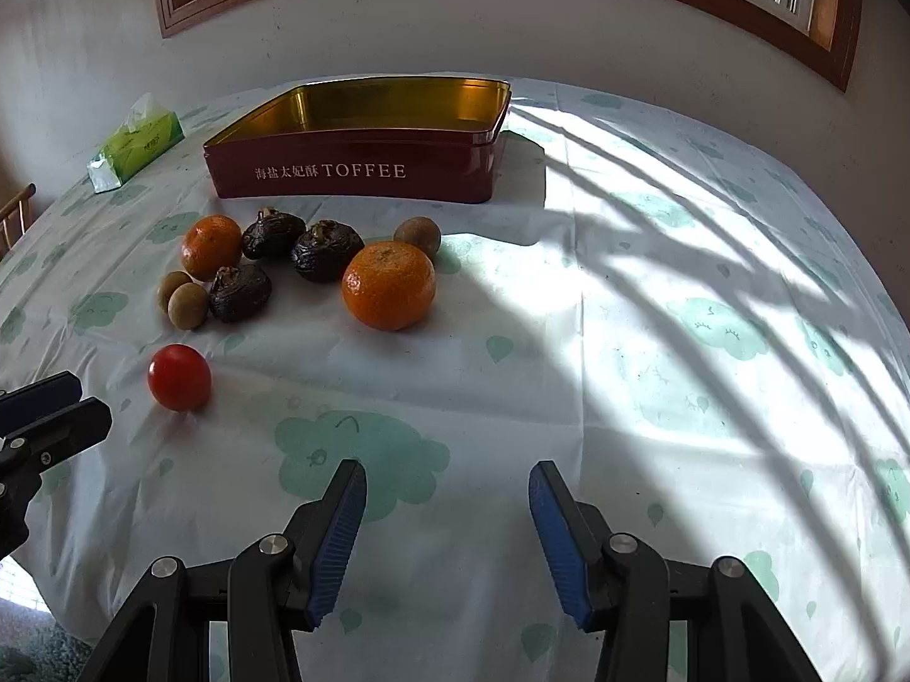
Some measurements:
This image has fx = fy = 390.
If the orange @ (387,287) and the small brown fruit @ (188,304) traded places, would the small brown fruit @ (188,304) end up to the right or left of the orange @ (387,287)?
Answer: right
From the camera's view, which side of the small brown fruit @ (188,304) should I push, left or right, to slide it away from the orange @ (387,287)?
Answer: right
